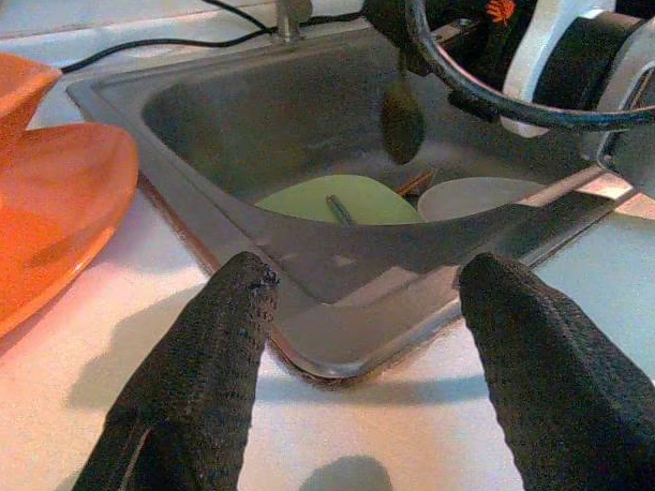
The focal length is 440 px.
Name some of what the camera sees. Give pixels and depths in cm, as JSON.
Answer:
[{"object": "pale plate", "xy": [486, 196], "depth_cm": 48.7}, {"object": "round green plate", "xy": [345, 198], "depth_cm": 53.1}]

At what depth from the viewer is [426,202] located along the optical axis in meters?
0.477

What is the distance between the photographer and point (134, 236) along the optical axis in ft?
0.686

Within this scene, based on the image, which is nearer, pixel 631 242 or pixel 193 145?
pixel 631 242

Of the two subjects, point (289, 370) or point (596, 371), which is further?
point (289, 370)

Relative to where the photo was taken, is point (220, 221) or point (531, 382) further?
point (220, 221)

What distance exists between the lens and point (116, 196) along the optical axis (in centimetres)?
21.4

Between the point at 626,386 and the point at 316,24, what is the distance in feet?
2.034

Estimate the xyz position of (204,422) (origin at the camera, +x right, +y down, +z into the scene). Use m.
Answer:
(-0.017, 0.025, 0.061)

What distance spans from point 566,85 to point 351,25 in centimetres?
51.0

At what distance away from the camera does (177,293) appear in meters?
0.178

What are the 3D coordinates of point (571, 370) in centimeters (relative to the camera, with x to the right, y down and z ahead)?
(3.6, 1.9, 6.4)

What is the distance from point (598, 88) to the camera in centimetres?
15.3

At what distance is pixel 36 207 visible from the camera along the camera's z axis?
21.2 cm

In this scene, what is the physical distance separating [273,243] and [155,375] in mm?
135

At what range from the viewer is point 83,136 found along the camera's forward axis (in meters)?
0.247

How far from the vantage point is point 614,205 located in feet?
0.709

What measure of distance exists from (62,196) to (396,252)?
168 millimetres
